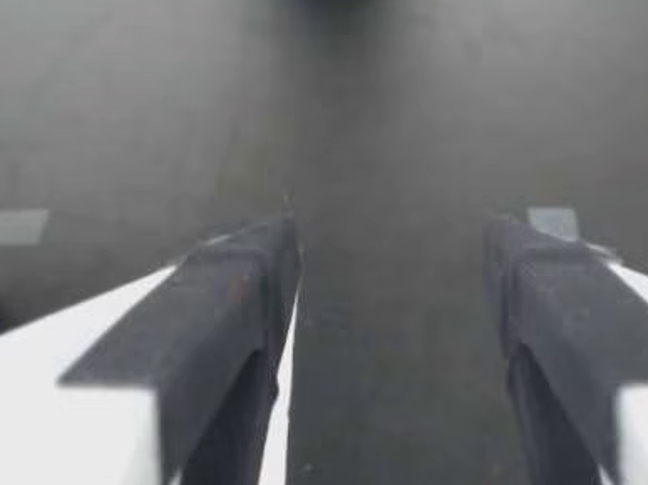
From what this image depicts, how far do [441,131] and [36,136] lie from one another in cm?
17.3

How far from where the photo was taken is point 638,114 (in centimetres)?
46.1

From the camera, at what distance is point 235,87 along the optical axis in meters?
0.483

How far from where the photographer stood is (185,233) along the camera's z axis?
0.424 m

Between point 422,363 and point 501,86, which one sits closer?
point 422,363

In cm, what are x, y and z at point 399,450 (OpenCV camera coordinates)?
(2.5, 6.9, 35.5)

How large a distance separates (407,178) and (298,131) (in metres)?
0.055

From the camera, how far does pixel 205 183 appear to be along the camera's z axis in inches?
17.43

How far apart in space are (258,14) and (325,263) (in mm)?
165

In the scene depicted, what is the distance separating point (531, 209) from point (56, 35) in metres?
0.243

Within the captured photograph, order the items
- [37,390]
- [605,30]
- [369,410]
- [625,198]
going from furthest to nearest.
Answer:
1. [605,30]
2. [625,198]
3. [369,410]
4. [37,390]

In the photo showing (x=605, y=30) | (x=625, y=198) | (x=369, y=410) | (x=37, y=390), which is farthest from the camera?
(x=605, y=30)

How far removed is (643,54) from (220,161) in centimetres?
20.4

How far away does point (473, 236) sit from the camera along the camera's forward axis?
0.417 metres

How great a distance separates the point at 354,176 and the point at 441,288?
6.9 centimetres

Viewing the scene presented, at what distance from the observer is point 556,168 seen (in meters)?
0.440

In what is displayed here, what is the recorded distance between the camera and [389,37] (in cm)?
50.5

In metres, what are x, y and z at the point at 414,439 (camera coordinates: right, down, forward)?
(0.030, 0.065, 0.358)

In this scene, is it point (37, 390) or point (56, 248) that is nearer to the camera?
point (37, 390)

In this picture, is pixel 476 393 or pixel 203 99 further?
pixel 203 99

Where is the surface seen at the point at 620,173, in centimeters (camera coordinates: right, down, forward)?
(12.3, -2.9, 43.7)

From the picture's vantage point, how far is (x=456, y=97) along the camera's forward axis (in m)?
0.473

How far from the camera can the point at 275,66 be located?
0.493 meters
